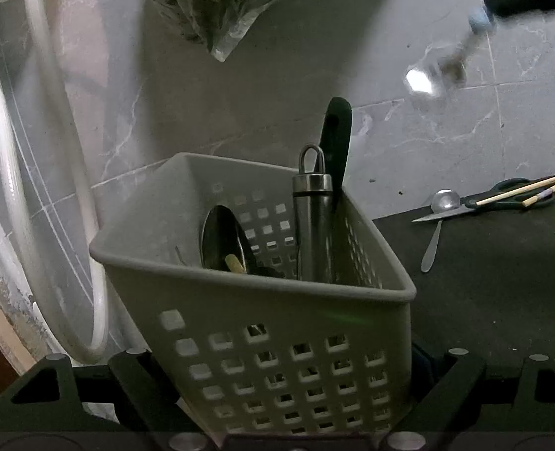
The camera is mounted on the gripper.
Out of the spot at (283, 417) and the spot at (103, 162), the one further from the camera is the spot at (103, 162).
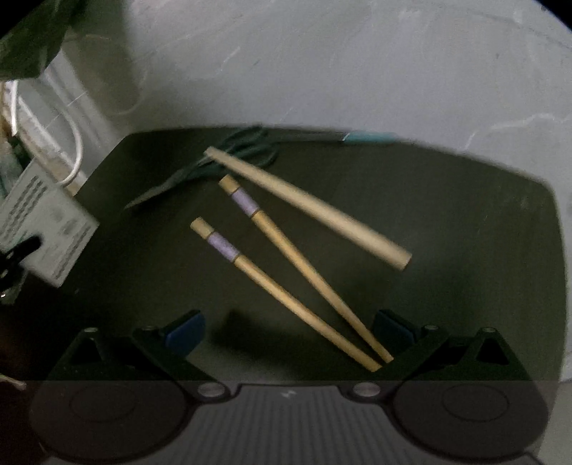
Out of the spot at (248, 205) and the spot at (76, 184), the one further from the camera is the spot at (76, 184).
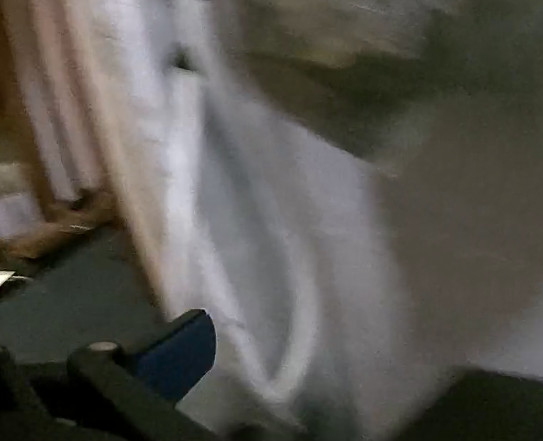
Out of the spot at (367, 141) and the spot at (359, 37), the one further from the camera is the spot at (367, 141).
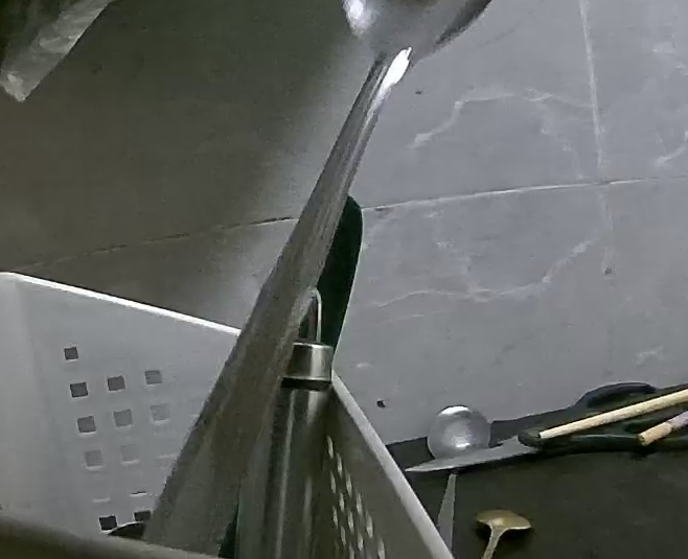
Out of the spot at (277, 157) and the spot at (671, 232), the one further from the camera is the spot at (671, 232).
